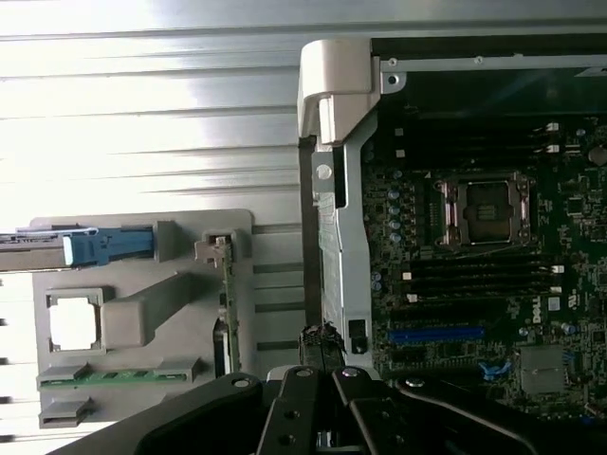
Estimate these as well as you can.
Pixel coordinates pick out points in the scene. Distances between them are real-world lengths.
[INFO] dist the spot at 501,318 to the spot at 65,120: 475 mm
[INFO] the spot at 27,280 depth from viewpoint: 372 mm
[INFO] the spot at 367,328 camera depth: 212 mm
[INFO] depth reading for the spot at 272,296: 380 mm
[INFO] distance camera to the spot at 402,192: 360 mm
